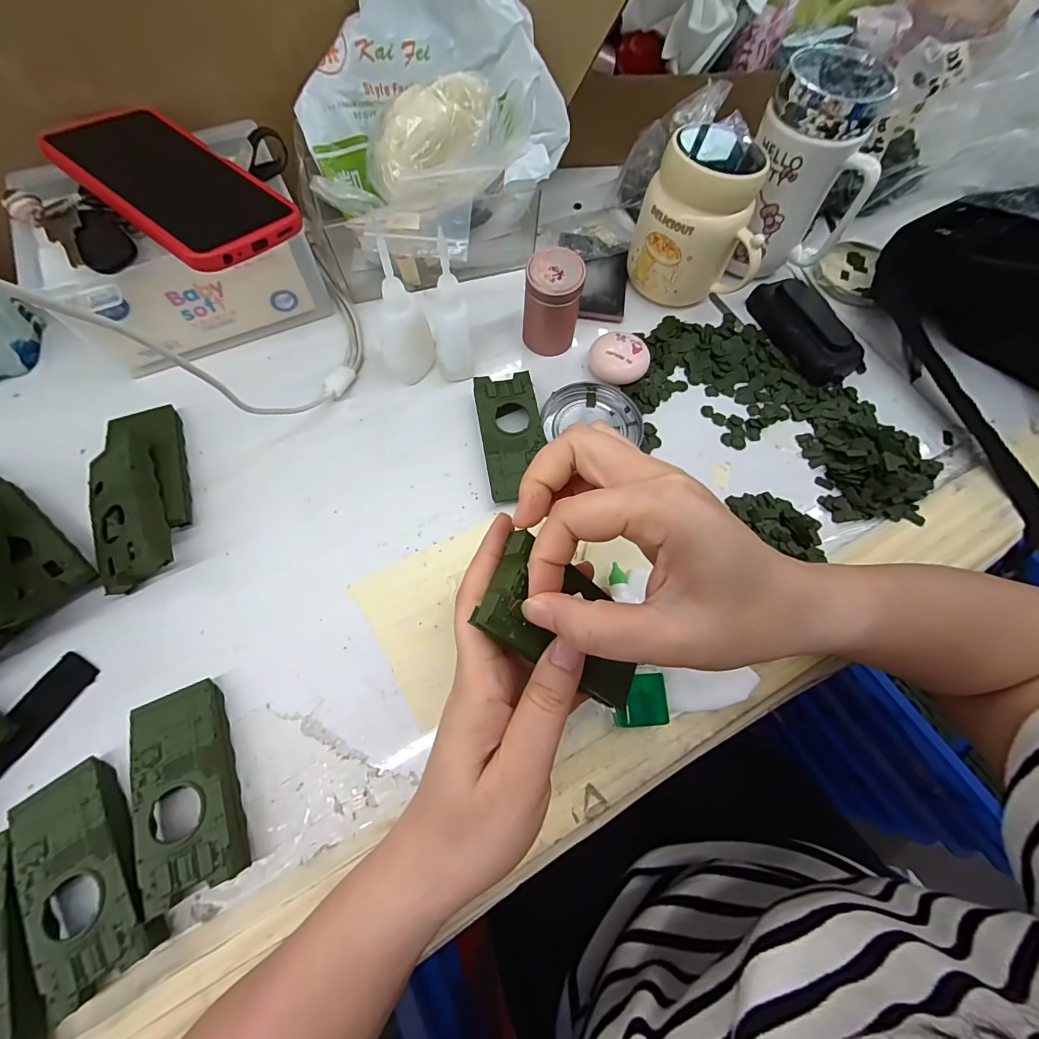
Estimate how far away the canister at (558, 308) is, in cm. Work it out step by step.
Edge pixels: (561, 246), (540, 355)
Actual size: about 9.0 cm
Size in pixels = sqrt((561 - 540)^2 + (355 - 246)^2) = 111 px
Focal length: about 440 px
Depth = focal length * actual size / size in pixels = 440 * 9.0 / 111 = 35.7 cm
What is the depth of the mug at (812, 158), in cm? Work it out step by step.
Edge pixels: (840, 44), (798, 267)
Actual size: about 18.9 cm
Size in pixels = sqrt((840 - 798)^2 + (267 - 44)^2) = 227 px
Depth = focal length * actual size / size in pixels = 440 * 18.9 / 227 = 36.6 cm
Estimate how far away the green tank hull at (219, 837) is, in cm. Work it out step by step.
Edge pixels: (158, 699), (193, 892)
Actual size: about 11.0 cm
Size in pixels = sqrt((193 - 158)^2 + (892 - 699)^2) = 196 px
Depth = focal length * actual size / size in pixels = 440 * 11.0 / 196 = 24.7 cm
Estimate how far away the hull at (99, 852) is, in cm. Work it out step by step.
Edge pixels: (96, 758), (52, 1026)
Actual size: about 14.3 cm
Size in pixels = sqrt((96 - 52)^2 + (1026 - 758)^2) = 272 px
Depth = focal length * actual size / size in pixels = 440 * 14.3 / 272 = 23.1 cm
